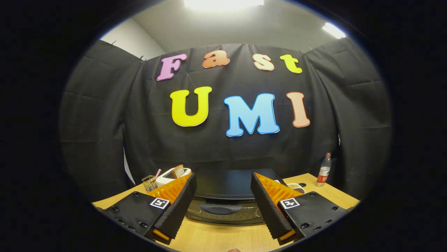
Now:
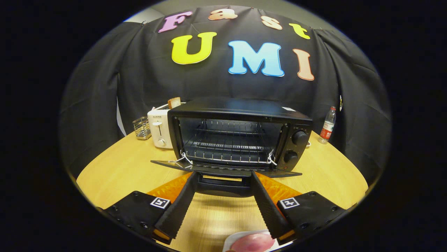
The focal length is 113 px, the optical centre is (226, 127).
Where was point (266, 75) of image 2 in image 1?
[262, 134]
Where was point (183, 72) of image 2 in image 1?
[184, 135]
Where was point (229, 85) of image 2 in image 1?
[228, 148]
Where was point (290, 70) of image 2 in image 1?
[285, 121]
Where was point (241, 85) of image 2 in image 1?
[239, 148]
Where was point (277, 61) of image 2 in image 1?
[272, 114]
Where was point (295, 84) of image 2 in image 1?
[292, 135]
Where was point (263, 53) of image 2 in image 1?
[257, 109]
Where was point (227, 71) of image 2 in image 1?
[225, 134]
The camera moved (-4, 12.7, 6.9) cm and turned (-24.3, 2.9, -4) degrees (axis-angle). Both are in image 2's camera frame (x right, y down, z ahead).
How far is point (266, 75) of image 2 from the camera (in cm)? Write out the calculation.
In image 1: (262, 134)
Lens distortion: too large to triangulate
Depth by eye ≈ 56.1 cm
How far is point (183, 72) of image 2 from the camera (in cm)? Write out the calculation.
In image 1: (184, 135)
Lens distortion: too large to triangulate
Depth by eye ≈ 55.2 cm
